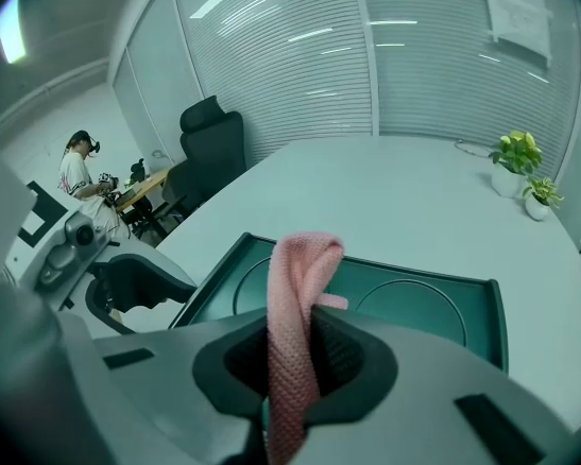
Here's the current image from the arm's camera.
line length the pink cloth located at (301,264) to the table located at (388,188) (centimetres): 29.5
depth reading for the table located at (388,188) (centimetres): 29.1
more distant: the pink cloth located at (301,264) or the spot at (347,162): spot at (347,162)
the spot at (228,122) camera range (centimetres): 78.9
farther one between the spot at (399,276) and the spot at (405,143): spot at (405,143)
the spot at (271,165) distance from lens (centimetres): 55.8
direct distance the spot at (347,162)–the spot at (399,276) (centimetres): 40.2
